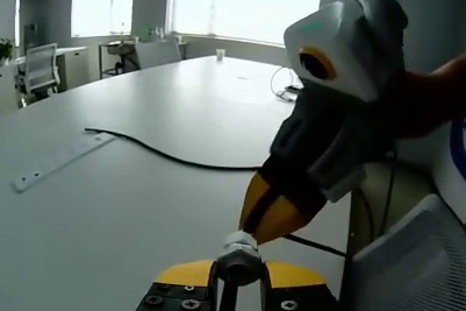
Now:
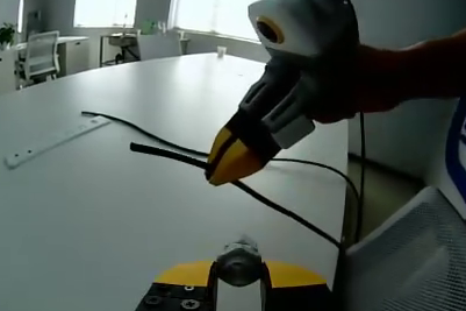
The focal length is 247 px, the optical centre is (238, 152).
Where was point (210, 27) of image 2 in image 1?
[208, 30]
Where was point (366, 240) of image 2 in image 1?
[371, 247]
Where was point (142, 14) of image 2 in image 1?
[139, 21]
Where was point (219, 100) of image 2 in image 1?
[222, 107]
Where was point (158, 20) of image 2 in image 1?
[155, 26]
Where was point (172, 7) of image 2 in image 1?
[168, 12]
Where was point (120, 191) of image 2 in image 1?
[130, 210]
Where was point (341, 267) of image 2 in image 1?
[346, 274]
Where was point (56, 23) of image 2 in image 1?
[53, 35]
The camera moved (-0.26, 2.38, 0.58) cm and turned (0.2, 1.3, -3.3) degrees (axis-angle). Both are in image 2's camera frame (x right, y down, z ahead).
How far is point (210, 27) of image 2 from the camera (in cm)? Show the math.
Match in image 1: (208, 30)
Lens distortion: too large to triangulate
Depth: about 259.6 cm
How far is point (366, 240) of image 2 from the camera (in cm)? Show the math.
Match in image 1: (371, 247)
Lens distortion: too large to triangulate
Depth: about 28.8 cm
